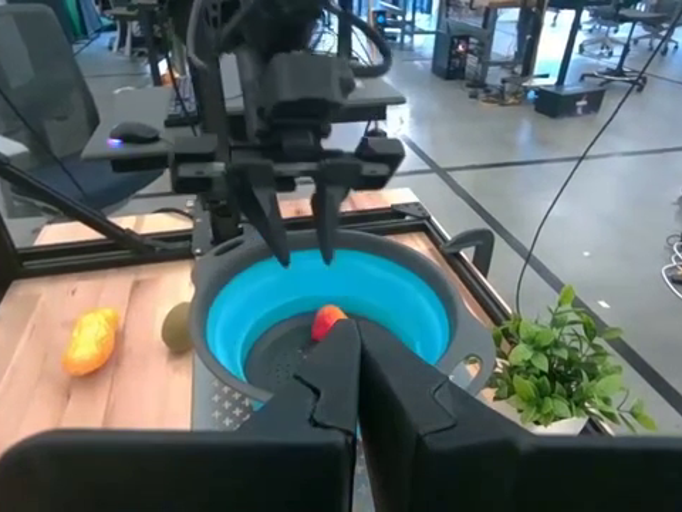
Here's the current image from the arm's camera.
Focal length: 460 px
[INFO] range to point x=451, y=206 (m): 2.80
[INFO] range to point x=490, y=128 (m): 3.97
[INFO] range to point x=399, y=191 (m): 1.02
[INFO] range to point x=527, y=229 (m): 2.59
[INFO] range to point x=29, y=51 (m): 1.74
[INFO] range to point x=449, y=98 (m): 4.68
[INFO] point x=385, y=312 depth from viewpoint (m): 0.41
